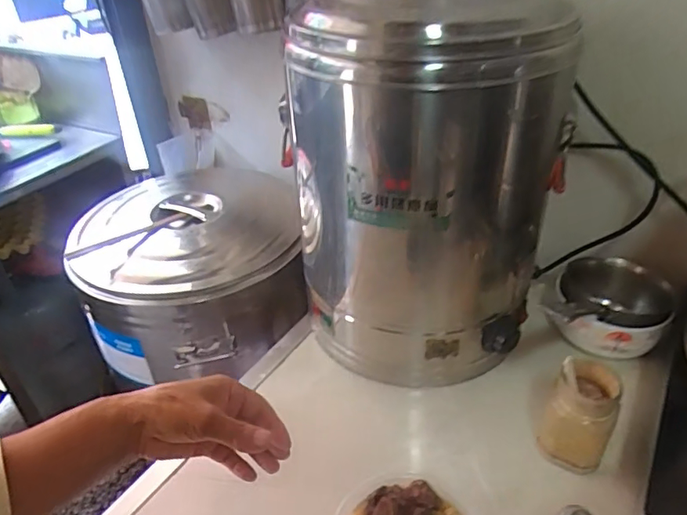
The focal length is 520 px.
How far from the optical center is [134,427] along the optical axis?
15.60 inches

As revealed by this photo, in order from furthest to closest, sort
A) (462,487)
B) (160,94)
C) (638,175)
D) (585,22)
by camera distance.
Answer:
1. (160,94)
2. (638,175)
3. (462,487)
4. (585,22)

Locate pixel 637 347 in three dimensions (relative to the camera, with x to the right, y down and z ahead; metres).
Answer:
(0.382, 0.117, 0.674)

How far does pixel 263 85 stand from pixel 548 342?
23.69 inches

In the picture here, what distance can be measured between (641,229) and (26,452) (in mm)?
816

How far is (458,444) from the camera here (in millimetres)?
617

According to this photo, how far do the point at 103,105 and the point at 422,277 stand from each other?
0.766 metres

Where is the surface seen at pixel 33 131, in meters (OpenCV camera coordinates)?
(-0.607, -0.247, 1.014)

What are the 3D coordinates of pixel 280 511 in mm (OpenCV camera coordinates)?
(-70, 282, 576)

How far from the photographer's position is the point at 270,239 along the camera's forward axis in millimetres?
886

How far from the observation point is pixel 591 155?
2.406 ft

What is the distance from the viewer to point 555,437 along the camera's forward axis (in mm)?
571

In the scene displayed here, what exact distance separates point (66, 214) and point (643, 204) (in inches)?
44.76

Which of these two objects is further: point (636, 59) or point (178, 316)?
point (178, 316)

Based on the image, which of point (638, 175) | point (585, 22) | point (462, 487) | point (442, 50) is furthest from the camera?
point (638, 175)

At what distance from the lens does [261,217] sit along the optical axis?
2.973 feet

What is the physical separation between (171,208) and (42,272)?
53.8cm

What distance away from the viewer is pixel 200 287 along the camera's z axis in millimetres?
763

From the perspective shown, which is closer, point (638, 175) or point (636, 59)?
point (636, 59)

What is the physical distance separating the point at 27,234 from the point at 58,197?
10.9 cm

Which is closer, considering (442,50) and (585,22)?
(442,50)

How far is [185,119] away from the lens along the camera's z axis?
1.021m

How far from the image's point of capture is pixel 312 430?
649 millimetres
